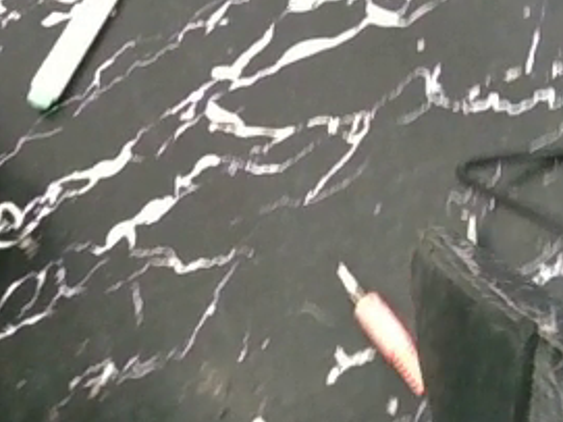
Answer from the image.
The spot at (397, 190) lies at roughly 12in from the camera.
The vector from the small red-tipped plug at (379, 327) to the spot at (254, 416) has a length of 2in.
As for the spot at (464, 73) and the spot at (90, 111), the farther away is the spot at (90, 111).
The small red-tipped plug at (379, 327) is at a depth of 11in.
